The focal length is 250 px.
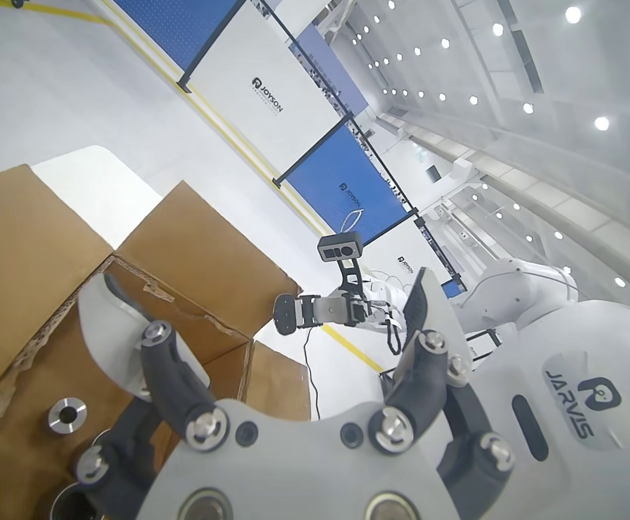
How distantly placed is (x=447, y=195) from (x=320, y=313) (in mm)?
6443

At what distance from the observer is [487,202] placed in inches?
233.07

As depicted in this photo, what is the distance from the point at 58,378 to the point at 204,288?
0.214m

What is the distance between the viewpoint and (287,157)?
2.852 m

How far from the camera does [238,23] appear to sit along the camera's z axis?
207.3 cm

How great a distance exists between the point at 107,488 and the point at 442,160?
7253 mm

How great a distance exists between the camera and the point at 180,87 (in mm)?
2364

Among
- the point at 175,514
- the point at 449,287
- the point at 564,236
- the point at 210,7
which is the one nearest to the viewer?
the point at 175,514

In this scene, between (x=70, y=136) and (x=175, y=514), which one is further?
(x=70, y=136)

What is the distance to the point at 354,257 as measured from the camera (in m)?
0.389

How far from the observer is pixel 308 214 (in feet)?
10.880

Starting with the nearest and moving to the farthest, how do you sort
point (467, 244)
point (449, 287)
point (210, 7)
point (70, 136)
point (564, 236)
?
point (70, 136)
point (210, 7)
point (449, 287)
point (564, 236)
point (467, 244)

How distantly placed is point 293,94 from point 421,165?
466.3cm

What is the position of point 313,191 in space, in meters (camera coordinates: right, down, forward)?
(-0.021, -0.866, 3.115)

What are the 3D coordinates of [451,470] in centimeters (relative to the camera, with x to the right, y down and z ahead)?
(3.7, 5.7, 6.4)

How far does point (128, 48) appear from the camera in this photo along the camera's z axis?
1980 millimetres

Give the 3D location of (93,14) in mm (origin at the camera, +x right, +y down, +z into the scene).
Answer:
(-1952, -2185, 1789)

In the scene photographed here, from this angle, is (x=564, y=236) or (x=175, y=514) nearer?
(x=175, y=514)

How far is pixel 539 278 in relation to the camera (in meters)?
0.389

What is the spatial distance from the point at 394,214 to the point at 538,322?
3.085m

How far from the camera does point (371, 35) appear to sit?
5814mm

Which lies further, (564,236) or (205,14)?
(564,236)

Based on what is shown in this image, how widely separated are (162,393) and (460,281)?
402.2 cm
